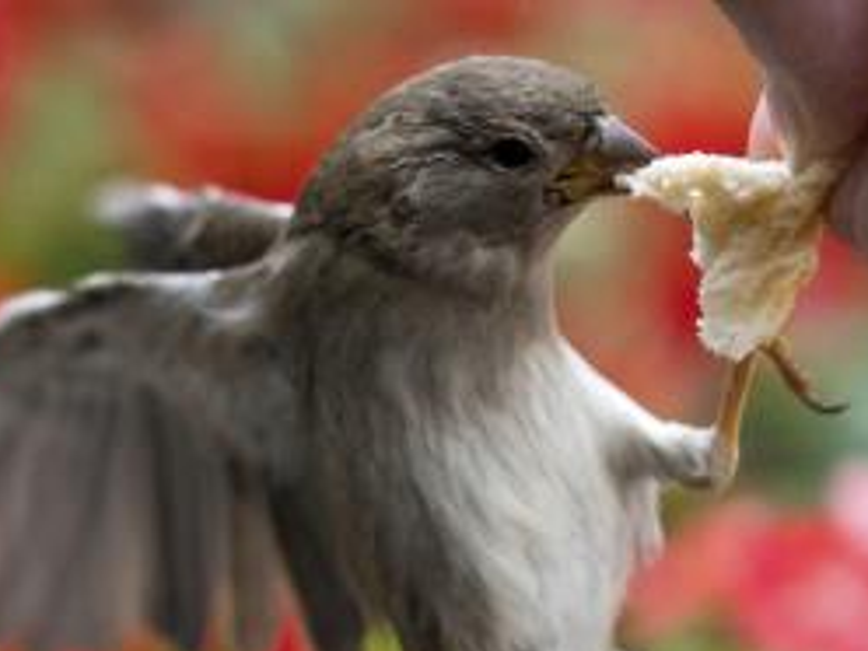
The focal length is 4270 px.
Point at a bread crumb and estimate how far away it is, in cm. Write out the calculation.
Position in the image: (743, 239)
Endpoints: (722, 155), (768, 344)
Size in pixels = sqrt((768 - 722)^2 + (344 - 155)^2) = 195 px
Physical size ≈ 2.3 cm
Distance from the camera = focal length * physical size / size in pixels = 4270 * 2.3 / 195 = 50.4 cm
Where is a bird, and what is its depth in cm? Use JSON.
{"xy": [400, 519], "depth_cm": 52.2}
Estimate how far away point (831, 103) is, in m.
0.504
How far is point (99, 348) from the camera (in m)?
0.575
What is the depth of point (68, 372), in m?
0.586
